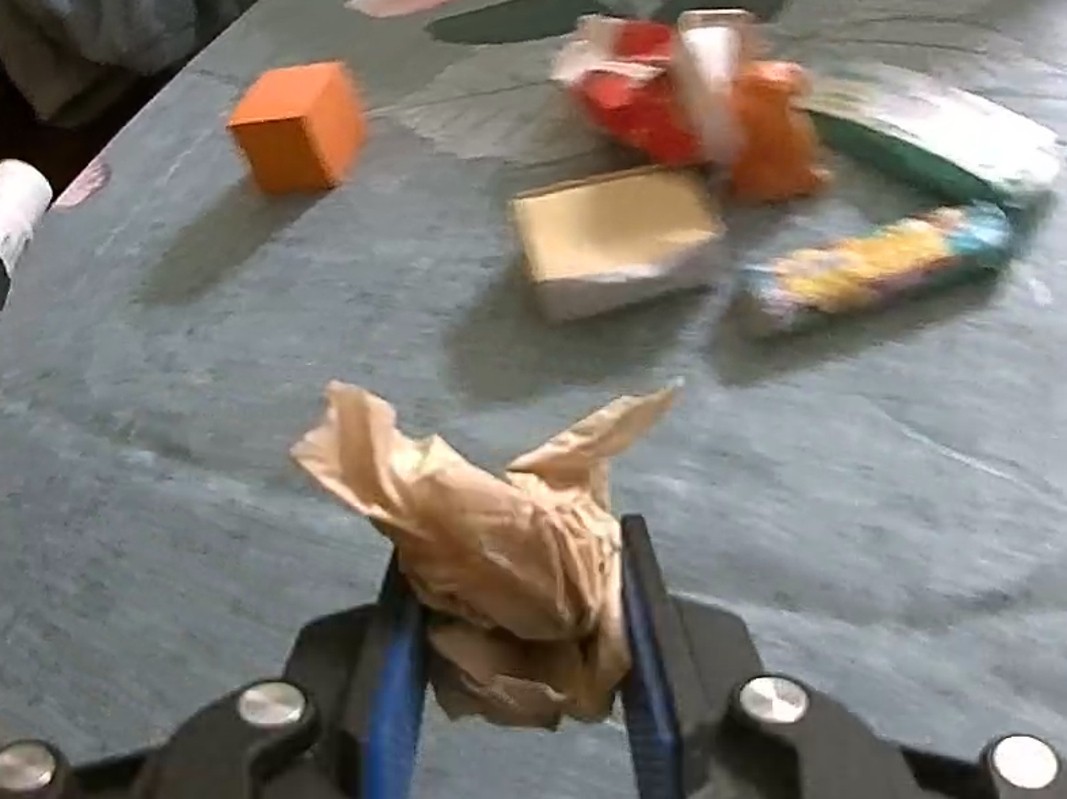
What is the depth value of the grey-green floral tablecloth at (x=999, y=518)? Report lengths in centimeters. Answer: 16.6 centimeters.
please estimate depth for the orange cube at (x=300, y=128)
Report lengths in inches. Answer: 11.2 inches.
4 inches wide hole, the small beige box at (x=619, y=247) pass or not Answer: Yes.
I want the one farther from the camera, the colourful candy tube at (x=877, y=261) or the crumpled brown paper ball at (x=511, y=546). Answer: The colourful candy tube.
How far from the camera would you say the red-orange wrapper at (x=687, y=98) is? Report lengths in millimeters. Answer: 232 millimeters.
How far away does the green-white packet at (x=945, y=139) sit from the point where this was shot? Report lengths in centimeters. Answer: 23.1 centimeters.
